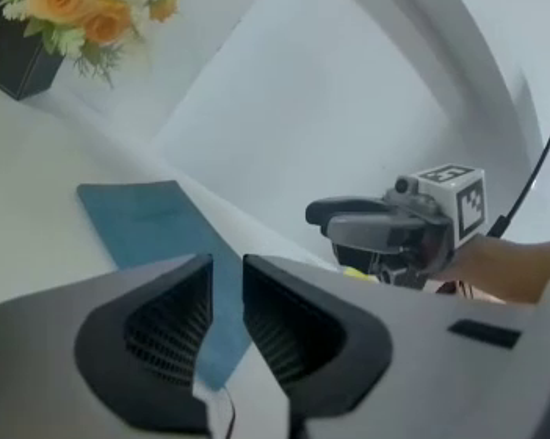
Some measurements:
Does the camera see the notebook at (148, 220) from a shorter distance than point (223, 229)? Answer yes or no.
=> yes
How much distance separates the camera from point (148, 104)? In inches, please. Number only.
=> 12.6
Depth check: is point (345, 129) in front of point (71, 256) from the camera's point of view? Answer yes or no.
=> no
